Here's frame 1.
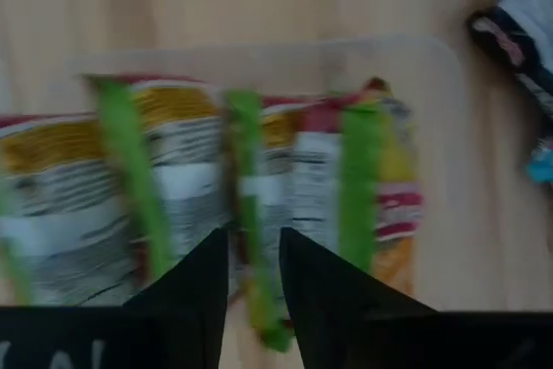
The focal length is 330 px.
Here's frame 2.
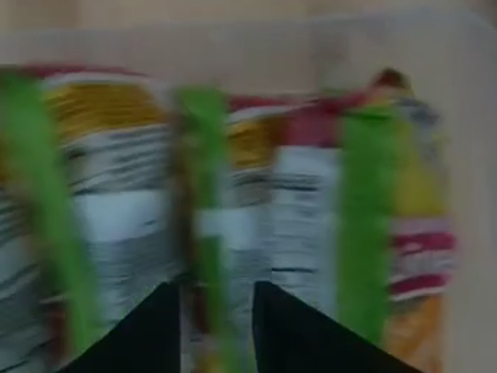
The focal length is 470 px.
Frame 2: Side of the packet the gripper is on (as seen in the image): right
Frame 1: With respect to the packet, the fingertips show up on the right side of the frame.
